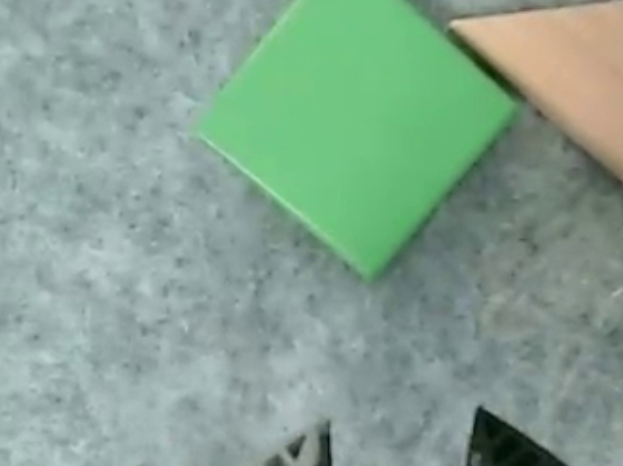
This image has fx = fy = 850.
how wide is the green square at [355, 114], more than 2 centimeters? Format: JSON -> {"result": true}
